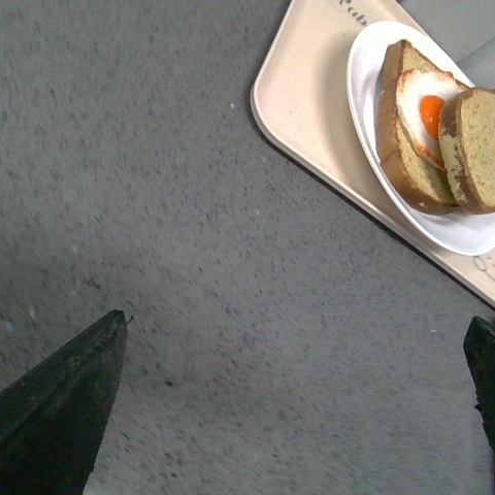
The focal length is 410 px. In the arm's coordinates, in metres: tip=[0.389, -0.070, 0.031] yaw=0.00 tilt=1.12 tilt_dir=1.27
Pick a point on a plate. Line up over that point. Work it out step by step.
Plate: at (462, 232)
Spot straight below the gripper: (129, 399)
Gap right in the picture ≈ 0.254 m
Gap up in the picture ≈ 0.159 m
Picture right, in the arm's axes = (cos(yaw), sin(yaw)) = (cos(0.00), sin(0.00)) = (1.000, 0.000)
Picture up, in the arm's axes = (-sin(yaw), cos(yaw)) = (0.000, 1.000)
Move = gap right × picture right + gap up × picture up = 0.254 × (1.000, 0.000) + 0.159 × (0.000, 1.000) = (0.254, 0.159) m
New position = tip + move = (0.389, -0.070) + (0.254, 0.159) = (0.643, 0.089) m
Distance to move = √(0.254² + 0.159²) = 0.300 m
Lined up to begin with (within 0.02 m)? 0.300 ≥ 0.02, so no
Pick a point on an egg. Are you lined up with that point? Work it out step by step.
Egg: at (423, 92)
Spot straight below the gripper: (129, 399)
Gap right in the picture ≈ 0.183 m
Gap up in the picture ≈ 0.256 m
Picture right, in the arm's axes = (cos(yaw), sin(yaw)) = (cos(0.00), sin(0.00)) = (1.000, 0.000)
Picture up, in the arm's axes = (-sin(yaw), cos(yaw)) = (0.000, 1.000)
Move = gap right × picture right + gap up × picture up = 0.183 × (1.000, 0.000) + 0.256 × (0.000, 1.000) = (0.183, 0.256) m
New position = tip + move = (0.389, -0.070) + (0.183, 0.256) = (0.572, 0.186) m
Distance to move = √(0.183² + 0.256²) = 0.315 m
Lined up (within 0.02 m)? 0.315 ≥ 0.02, so no
